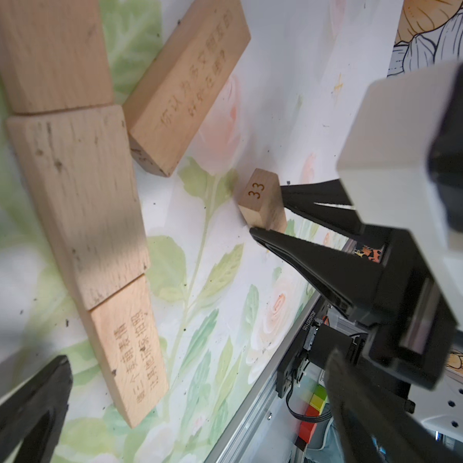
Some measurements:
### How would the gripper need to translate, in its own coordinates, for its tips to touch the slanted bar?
Left 0.5 centimeters, up 8.9 centimeters and forward 4.8 centimeters

